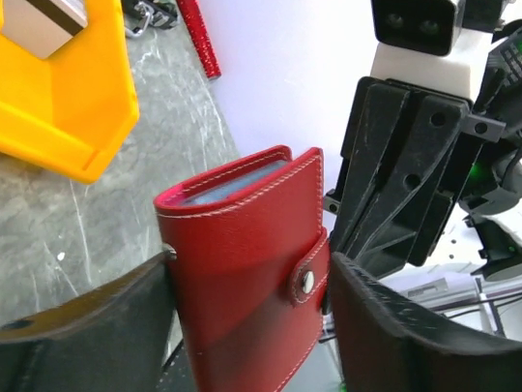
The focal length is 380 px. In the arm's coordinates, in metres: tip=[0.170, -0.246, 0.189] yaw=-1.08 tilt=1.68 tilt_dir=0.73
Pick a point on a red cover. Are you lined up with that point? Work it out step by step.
Red cover: at (247, 248)
Where the gripper would land if it went straight down: (252, 259)
Offset right in the picture ≈ -0.015 m
Offset up in the picture ≈ -0.013 m (measured in the arm's xy plane; from this camera angle, the point appears above the landing spot)
Picture right, in the arm's axes = (cos(yaw), sin(yaw)) = (cos(-1.08), sin(-1.08)) = (0.471, -0.882)
Picture up, in the arm's axes = (-sin(yaw), cos(yaw)) = (0.882, 0.471)
Move = offset right × picture right + offset up × picture up = -0.015 × (0.471, -0.882) + (-0.013) × (0.882, 0.471) = (-0.019, 0.007) m
Target = tip + move = (0.170, -0.246) + (-0.019, 0.007) = (0.151, -0.239) m
Length of the move = √((-0.019)² + 0.007²) = 0.02025 m
Lined up (within 0.02 m)? 0.02025 ≥ 0.02, so no
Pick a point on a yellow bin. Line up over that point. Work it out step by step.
Yellow bin: at (61, 112)
Where the gripper would land if it went straight down: (252, 259)
Offset right in the picture ≈ -0.063 m
Offset up in the picture ≈ 0.191 m
Picture right, in the arm's axes = (cos(yaw), sin(yaw)) = (cos(-1.08), sin(-1.08)) = (0.471, -0.882)
Picture up, in the arm's axes = (-sin(yaw), cos(yaw)) = (0.882, 0.471)
Move = offset right × picture right + offset up × picture up = -0.063 × (0.471, -0.882) + 0.191 × (0.882, 0.471) = (0.139, 0.146) m
Target = tip + move = (0.170, -0.246) + (0.139, 0.146) = (0.309, -0.100) m
Length of the move = √(0.139² + 0.146²) = 0.202 m
Already lined up (within 0.02 m)? 0.202 ≥ 0.02, so no
